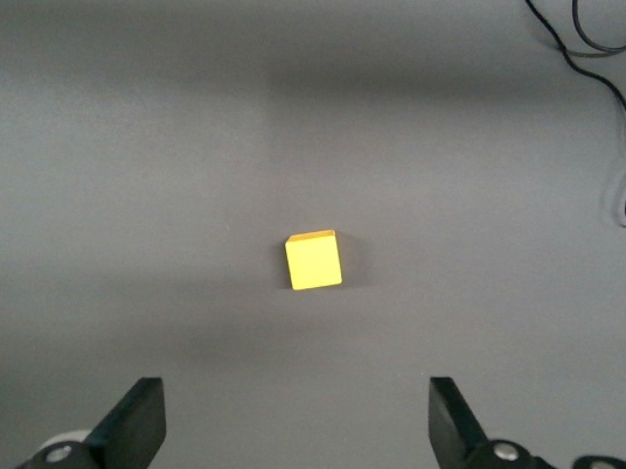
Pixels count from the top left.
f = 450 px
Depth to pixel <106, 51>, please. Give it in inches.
18.9 in

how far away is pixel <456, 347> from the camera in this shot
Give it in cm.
51.0 cm

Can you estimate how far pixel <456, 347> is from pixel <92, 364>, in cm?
42.0 cm

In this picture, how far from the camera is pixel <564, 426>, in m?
0.518 m

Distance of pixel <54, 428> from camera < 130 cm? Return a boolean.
true

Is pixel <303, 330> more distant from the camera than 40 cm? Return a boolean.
true

